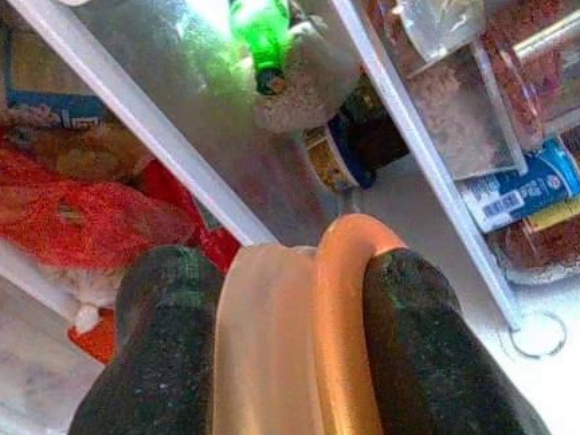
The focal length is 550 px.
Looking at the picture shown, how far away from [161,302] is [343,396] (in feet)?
0.094

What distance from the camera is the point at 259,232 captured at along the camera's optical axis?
453 mm

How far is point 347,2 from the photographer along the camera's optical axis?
285 mm

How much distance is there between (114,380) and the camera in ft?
0.205

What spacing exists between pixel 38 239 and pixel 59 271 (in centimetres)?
3.7

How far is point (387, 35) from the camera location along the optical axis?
0.958ft

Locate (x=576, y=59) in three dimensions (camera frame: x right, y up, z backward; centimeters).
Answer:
(16.5, 9.1, -33.4)

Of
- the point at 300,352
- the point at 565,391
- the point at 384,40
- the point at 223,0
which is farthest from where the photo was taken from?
the point at 223,0

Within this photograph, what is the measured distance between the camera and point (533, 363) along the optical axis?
483 mm

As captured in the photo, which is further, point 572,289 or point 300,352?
point 572,289

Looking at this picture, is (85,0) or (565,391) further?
(565,391)

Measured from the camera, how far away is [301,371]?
0.244ft

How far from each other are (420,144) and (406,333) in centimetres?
29.9

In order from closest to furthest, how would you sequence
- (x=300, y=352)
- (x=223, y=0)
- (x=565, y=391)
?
(x=300, y=352) < (x=565, y=391) < (x=223, y=0)

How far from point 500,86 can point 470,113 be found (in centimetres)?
2.3

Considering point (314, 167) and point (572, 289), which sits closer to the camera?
point (572, 289)

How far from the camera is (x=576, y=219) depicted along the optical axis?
441 mm

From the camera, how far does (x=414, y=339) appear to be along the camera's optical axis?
7.1 cm

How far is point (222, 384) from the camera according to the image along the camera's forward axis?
7.3 centimetres

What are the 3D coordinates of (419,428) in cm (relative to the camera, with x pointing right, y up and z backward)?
(1.5, -2.4, -6.2)

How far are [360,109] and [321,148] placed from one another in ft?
0.211

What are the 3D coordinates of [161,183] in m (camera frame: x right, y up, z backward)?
(-0.126, 0.033, -0.528)
